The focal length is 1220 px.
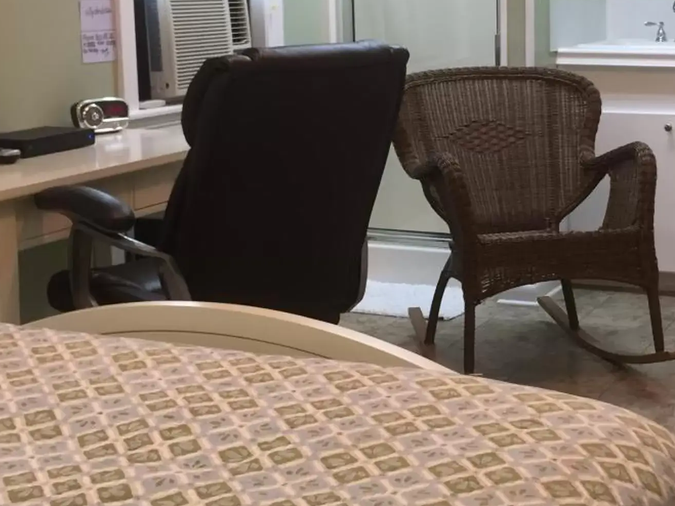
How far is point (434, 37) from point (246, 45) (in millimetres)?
740

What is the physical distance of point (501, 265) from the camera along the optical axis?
3.35 metres

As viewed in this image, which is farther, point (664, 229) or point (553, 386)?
point (664, 229)

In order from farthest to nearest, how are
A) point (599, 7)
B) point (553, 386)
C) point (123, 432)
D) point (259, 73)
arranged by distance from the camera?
point (599, 7), point (553, 386), point (259, 73), point (123, 432)

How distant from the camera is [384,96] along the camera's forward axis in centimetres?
255

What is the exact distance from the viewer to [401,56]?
8.43 feet

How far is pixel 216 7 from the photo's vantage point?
157 inches

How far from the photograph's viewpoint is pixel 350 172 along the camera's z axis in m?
2.57

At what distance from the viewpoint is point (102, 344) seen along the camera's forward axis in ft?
4.81

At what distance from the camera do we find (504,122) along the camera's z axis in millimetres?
3810

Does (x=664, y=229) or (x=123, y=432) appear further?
(x=664, y=229)

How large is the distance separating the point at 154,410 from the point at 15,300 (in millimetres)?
1492

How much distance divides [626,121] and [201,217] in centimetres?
218

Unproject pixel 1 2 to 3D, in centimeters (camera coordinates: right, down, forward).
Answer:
(-86, -65, 324)

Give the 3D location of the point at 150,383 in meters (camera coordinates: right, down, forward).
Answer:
(-0.19, 0.13, 1.32)

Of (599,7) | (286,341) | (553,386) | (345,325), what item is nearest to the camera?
(286,341)

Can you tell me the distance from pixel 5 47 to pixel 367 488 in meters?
2.51

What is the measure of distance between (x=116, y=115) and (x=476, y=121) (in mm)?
1103

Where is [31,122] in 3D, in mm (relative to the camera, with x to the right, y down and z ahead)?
(-815, -356, 3388)

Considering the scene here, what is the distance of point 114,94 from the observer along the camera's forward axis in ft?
12.0

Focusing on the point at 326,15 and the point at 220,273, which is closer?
the point at 220,273

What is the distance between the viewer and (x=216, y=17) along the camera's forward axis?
3997 mm

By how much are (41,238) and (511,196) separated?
5.24ft
